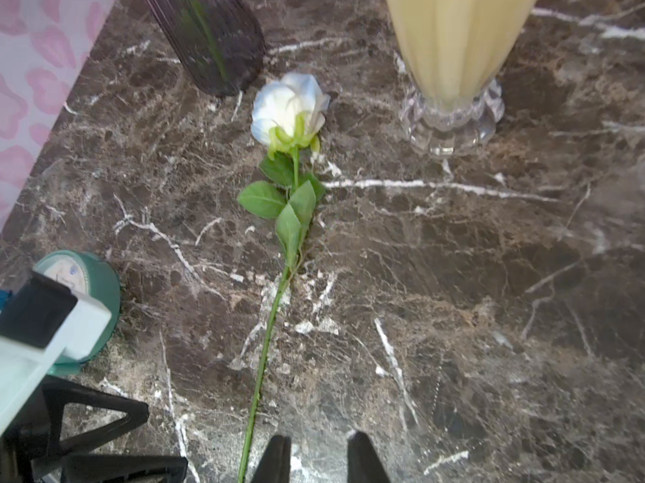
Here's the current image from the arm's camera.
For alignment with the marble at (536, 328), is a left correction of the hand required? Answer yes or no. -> no
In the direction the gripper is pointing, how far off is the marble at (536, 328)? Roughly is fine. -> Roughly 14 cm ahead of the tips.
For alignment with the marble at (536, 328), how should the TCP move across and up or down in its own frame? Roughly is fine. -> Move 17 cm to the right and 6 cm down.
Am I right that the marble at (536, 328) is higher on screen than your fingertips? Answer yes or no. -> Yes.
